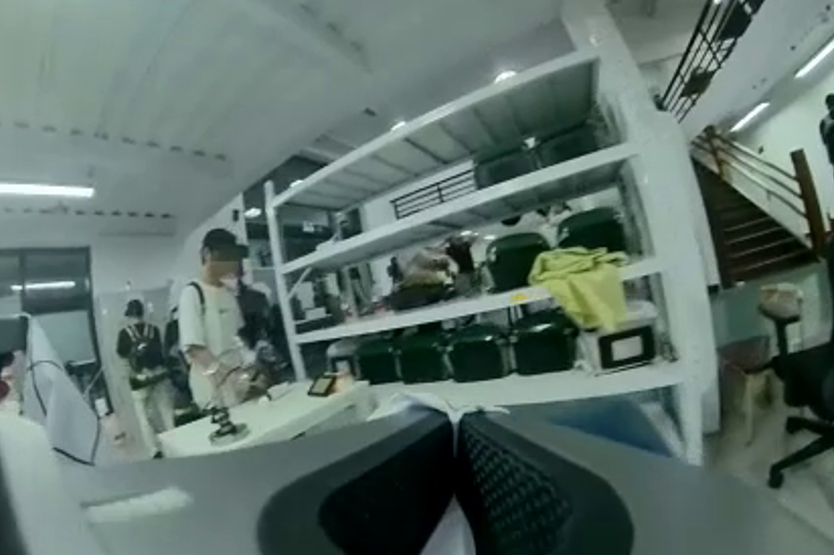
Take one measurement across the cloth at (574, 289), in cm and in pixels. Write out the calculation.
True size ≈ 26.9 cm
Edges: (545, 289), (622, 289)
Size in pixels = 622 − 545 = 77 px
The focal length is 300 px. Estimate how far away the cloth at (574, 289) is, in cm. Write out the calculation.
Distance = focal length × true size / size in pixels = 300 × 26.9 / 77 = 104.8 cm
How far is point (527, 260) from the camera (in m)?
1.246
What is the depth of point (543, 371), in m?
1.262
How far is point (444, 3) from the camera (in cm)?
160.9
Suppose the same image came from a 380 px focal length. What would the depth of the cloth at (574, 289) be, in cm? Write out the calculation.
Distance = focal length × true size / size in pixels = 380 × 26.9 / 77 = 132.8 cm
